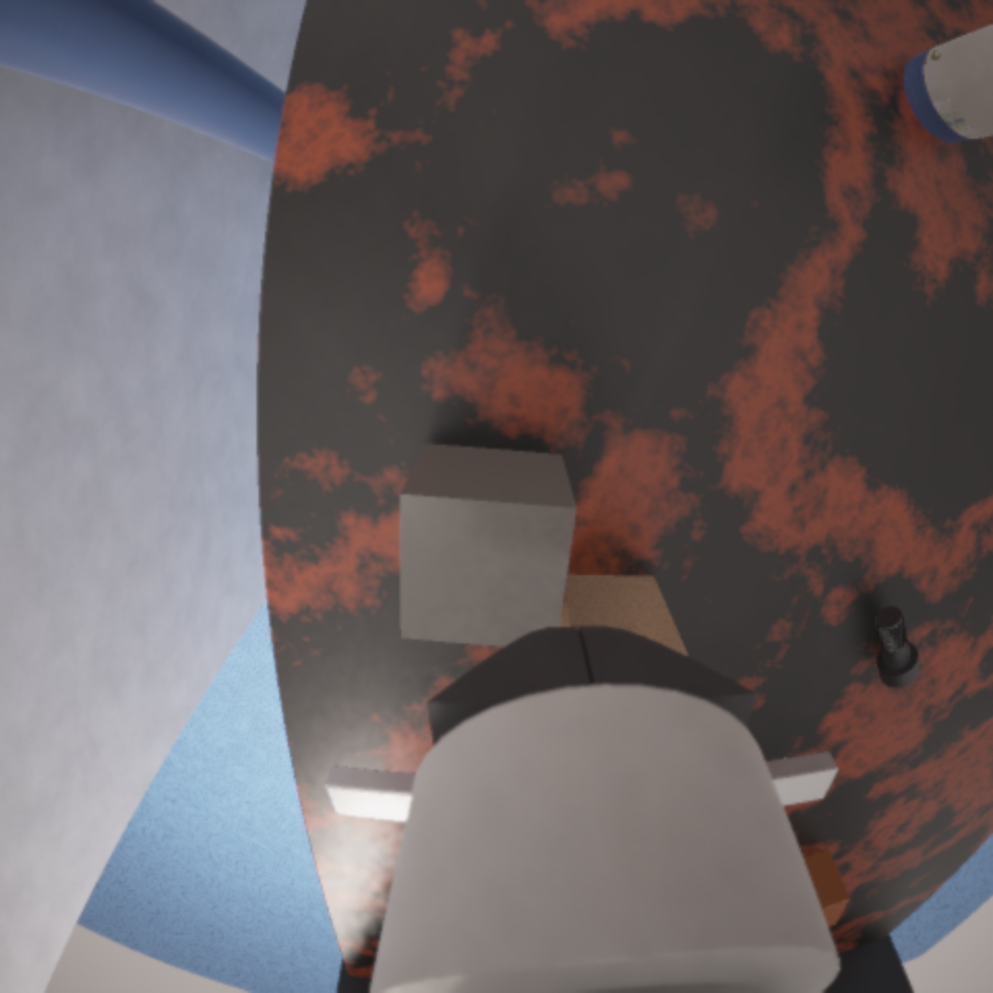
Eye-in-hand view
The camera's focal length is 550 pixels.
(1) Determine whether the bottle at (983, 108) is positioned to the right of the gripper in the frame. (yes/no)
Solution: Yes
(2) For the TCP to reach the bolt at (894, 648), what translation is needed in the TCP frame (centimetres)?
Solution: 17.7 centimetres right; 7.0 centimetres down; 7.8 centimetres forward
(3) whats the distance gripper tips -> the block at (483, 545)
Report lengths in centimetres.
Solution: 4.6 centimetres
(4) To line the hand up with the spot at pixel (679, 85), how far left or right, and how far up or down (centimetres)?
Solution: 4.2 centimetres right; 17.1 centimetres up
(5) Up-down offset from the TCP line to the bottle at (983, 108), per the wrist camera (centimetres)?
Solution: 18.1 centimetres up
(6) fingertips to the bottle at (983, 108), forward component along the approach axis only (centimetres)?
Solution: 5.3 centimetres
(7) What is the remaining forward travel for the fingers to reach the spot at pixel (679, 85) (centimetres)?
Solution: 8.9 centimetres
